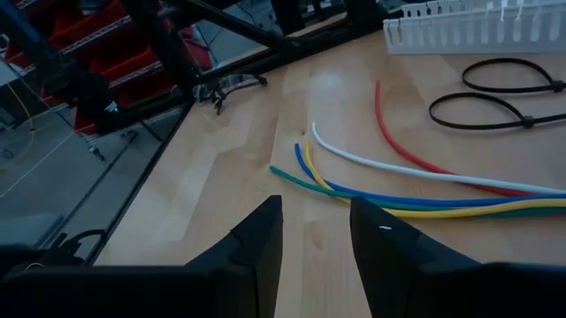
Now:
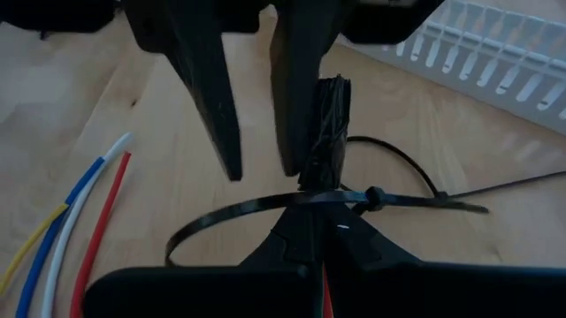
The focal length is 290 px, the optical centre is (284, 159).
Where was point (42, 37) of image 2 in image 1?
[218, 113]
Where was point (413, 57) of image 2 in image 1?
[552, 37]
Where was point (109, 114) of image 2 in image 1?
[286, 144]
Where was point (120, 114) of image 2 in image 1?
[295, 142]
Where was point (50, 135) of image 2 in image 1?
[248, 165]
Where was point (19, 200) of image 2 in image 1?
[242, 207]
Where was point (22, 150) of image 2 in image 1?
[232, 178]
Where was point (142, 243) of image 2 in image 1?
hidden
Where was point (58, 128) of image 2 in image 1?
[252, 160]
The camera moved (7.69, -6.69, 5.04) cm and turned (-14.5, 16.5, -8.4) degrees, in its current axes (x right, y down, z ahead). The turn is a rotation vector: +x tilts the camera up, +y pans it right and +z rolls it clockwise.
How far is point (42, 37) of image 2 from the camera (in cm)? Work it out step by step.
Match in image 1: (218, 113)
Lens distortion: small
Without the rotation = (218, 113) rotated by (14.5, -16.5, 8.4) degrees = (126, 3)
Parallax in x = 126 − 42 = 84 px
Pixels from centre = 126 − 284 = -158 px
Depth = (focal length × move right − pixels from centre × move ahead) ÷ parallax = (290 × 7.69 − (-158) × 5.04) ÷ 84 = (2230.1 − (-796.32)) ÷ 84 = 3026.42 ÷ 84 = 36.0 cm
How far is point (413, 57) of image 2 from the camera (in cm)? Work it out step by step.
Match in image 1: (552, 37)
Lens distortion: small
Without the rotation = (552, 37) rotated by (14.5, -16.5, 8.4) degrees = (465, 10)
Parallax in x = 465 − 413 = 52 px
Pixels from centre = 465 − 284 = 181 px
Depth = (focal length × move right − pixels from centre × move ahead) ÷ parallax = (290 × 7.69 − 181 × 5.04) ÷ 52 = (2230.1 − 912.24) ÷ 52 = 1317.86 ÷ 52 = 25.3 cm
